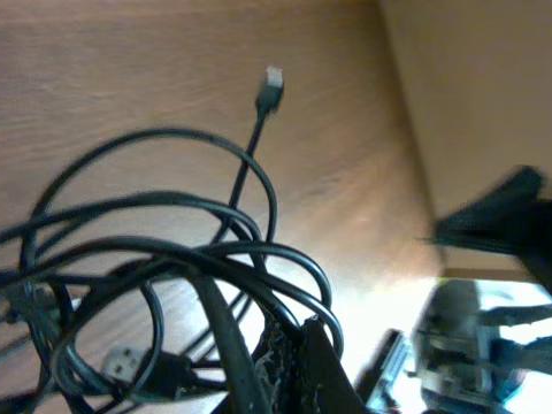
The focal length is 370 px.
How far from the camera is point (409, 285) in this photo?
2.536ft

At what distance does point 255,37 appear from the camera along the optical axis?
505 mm

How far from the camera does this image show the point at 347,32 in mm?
691

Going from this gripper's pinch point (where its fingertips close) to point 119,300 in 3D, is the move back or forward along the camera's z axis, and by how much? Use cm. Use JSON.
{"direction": "forward", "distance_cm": 24.3}

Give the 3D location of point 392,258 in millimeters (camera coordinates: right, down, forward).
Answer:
(233, 102, 729)

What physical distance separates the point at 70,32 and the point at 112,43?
0.035 m

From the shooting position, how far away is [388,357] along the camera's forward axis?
0.654m

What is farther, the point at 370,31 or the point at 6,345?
the point at 370,31

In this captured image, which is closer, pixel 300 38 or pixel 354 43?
pixel 300 38

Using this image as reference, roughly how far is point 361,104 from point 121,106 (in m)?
0.470

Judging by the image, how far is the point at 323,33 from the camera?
24.79 inches

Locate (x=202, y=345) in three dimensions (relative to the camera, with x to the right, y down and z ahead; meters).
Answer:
(-0.075, 0.144, 0.394)

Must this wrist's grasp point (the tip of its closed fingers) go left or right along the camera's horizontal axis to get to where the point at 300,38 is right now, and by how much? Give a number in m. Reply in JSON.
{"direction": "right", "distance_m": 0.033}

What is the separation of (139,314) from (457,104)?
75.5 centimetres

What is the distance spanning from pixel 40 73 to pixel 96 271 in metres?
0.169

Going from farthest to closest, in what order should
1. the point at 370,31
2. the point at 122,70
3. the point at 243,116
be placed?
the point at 370,31
the point at 243,116
the point at 122,70

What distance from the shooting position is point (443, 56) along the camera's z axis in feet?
2.525

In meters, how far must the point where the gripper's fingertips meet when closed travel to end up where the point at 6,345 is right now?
0.278

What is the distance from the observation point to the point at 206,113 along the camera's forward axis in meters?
0.430

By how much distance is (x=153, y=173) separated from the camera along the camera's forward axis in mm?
376

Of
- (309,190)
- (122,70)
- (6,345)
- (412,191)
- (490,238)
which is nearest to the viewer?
(490,238)

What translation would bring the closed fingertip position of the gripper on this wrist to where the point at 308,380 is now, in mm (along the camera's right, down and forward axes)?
(0, -3, -29)

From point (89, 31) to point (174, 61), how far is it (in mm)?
85

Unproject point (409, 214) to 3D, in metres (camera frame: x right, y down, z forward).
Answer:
(0.298, 0.017, 0.810)

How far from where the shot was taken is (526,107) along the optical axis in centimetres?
71.1

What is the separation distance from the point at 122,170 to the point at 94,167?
0.024 m

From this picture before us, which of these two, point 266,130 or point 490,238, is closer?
point 490,238
